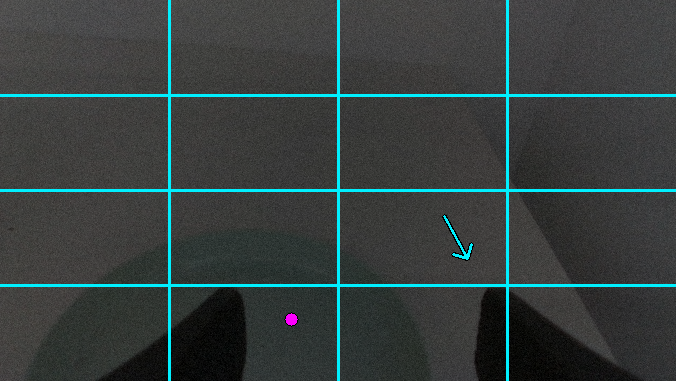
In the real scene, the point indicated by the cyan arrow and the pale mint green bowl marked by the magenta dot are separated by 13.4 cm, point to point.
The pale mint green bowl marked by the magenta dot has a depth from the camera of 26.9 cm.
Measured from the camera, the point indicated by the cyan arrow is 33.4 cm away.
